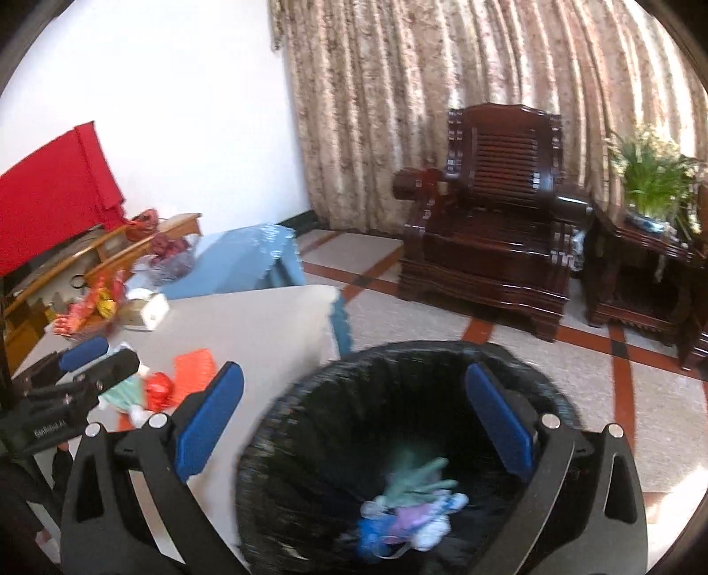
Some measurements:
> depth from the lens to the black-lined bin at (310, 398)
285 mm
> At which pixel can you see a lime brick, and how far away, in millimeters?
not in frame
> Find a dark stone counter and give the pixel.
not in frame
